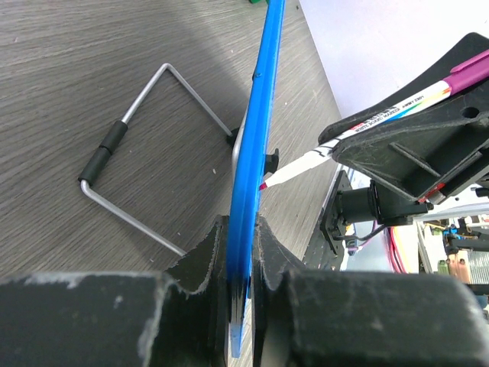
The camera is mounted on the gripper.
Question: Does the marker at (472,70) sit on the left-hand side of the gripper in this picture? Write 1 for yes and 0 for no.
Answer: 0

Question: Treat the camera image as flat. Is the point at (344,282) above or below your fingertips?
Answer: below

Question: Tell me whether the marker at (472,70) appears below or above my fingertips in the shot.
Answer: above

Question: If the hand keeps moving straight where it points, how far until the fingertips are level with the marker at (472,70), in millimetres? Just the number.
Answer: 81

